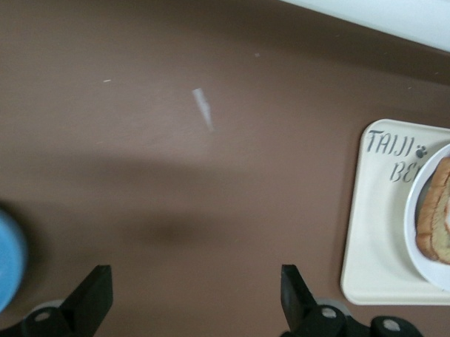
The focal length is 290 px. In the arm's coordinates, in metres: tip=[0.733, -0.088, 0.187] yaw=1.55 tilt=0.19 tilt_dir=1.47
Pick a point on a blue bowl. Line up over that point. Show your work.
Blue bowl: pixel (1, 248)
Where the gripper would land: (177, 198)
Error right in the picture ≈ -0.187 m
Error up in the picture ≈ -0.039 m
Picture right, in the arm's axes = (cos(yaw), sin(yaw)) = (cos(1.55), sin(1.55)) = (0.021, 1.000)
Picture up, in the arm's axes = (-sin(yaw), cos(yaw)) = (-1.000, 0.021)
Move = error right * picture right + error up * picture up = -0.187 * (0.021, 1.000) + (-0.039) * (-1.000, 0.021) = (0.035, -0.188) m
New position = tip + move = (0.733, -0.088) + (0.035, -0.188) = (0.768, -0.276) m
Distance to move = sqrt(0.035^2 + (-0.188)^2) = 0.191 m
Lined up already (within 0.02 m)? 0.191 >= 0.02, so no
